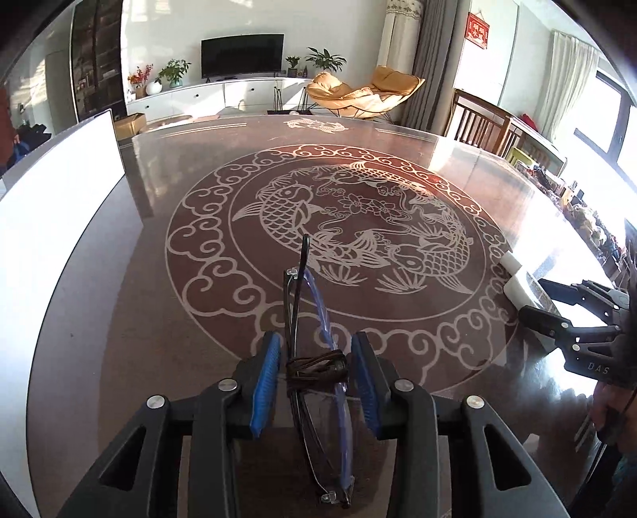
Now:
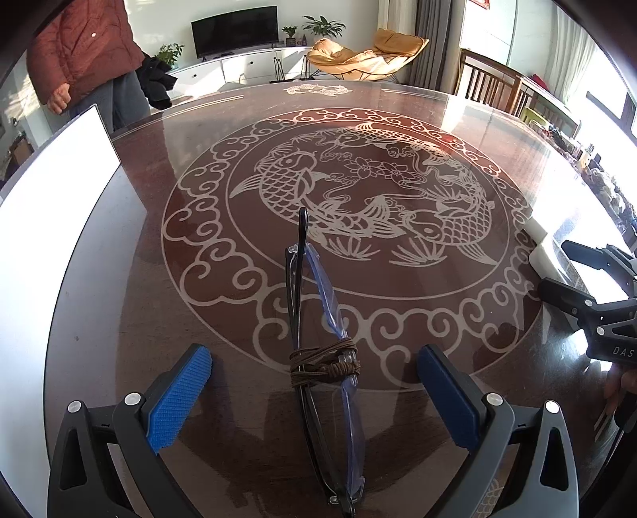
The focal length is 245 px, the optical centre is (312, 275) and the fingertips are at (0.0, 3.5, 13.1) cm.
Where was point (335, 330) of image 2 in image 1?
[328, 345]
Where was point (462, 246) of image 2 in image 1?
[441, 277]
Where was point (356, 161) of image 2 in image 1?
[349, 197]
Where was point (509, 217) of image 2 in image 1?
[486, 252]
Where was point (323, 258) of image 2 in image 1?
[317, 282]
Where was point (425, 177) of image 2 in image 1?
[411, 215]
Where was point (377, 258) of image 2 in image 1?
[364, 285]
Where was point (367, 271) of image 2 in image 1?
[355, 295]
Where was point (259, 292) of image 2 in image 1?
[258, 308]
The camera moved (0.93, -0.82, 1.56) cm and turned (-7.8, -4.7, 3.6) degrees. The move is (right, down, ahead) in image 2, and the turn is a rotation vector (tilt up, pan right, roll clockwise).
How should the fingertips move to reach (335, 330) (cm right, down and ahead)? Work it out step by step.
In image 1: (328, 345)
Lens distortion: small
Without the rotation = (328, 345) rotated by (7.8, 4.7, -3.6) degrees = (351, 309)
Parallax in y = 309 - 330 = -21 px
Pixels from centre = 309 - 275 = 34 px
Depth = (focal length * move down - pixels from centre * move ahead) / parallax = (245 * (-0.82) - 34 * 1.56) / (-21) = (-200.9 - 53.04) / (-21) = -253.94 / (-21) = 12.1 cm
Right of the camera = (x - centre x) * depth / focal length = (335 - 312) * 12.1 / 245 = 1.1 cm
Down from the camera = (y - centre y) * depth / focal length = (330 - 275) * 12.1 / 245 = 2.7 cm
Offset = (right, down, depth) - fingertips = (1.1, 2.7, 12.1) - (0.0, 3.5, 13.1) = (1.1, -0.8, -1.0) cm
Between the fingers? yes
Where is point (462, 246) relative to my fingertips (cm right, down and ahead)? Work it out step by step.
In image 1: (441, 277)
Lens distortion: too large to triangulate
Depth ~ 15.4 cm
Right of the camera ~ 10.9 cm
Down from the camera ~ -2.1 cm
Offset = (right, down, depth) - fingertips = (10.9, -2.1, 15.4) - (0.0, 3.5, 13.1) = (10.9, -5.6, 2.3) cm
Between the fingers? no
